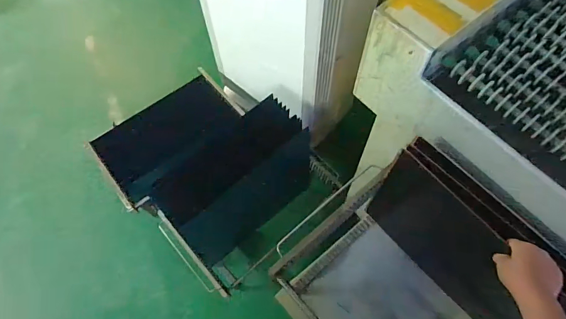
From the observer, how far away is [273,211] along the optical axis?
1.487 metres

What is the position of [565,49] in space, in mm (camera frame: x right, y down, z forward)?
(580, -225, 749)

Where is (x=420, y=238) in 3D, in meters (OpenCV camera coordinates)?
(0.392, 0.225, 1.040)

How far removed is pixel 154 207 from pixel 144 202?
4.9 centimetres

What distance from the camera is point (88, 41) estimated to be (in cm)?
219.0

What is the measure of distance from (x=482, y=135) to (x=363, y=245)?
49.4 centimetres

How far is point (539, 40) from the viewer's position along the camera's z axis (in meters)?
0.765

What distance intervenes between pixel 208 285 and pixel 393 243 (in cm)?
66.1

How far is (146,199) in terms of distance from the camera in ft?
5.164

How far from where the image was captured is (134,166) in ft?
5.223

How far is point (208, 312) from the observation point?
1465mm

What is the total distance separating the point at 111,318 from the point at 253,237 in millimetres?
657

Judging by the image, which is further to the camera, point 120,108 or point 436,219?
point 120,108

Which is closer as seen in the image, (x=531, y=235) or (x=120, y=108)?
(x=531, y=235)

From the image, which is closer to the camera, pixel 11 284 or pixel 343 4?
pixel 343 4

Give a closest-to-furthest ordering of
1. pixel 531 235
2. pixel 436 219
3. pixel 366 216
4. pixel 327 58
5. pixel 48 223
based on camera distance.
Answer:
pixel 531 235, pixel 436 219, pixel 366 216, pixel 327 58, pixel 48 223

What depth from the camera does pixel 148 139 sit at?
1.606 m

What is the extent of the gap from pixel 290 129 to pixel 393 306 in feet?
2.348

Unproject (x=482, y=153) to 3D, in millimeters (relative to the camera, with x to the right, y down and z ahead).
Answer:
(371, -11, 678)

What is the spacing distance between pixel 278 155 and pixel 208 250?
50.4cm

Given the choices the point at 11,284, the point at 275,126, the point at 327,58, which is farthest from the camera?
the point at 11,284

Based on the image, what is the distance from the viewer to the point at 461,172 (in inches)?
27.33

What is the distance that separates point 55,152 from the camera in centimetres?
189.1
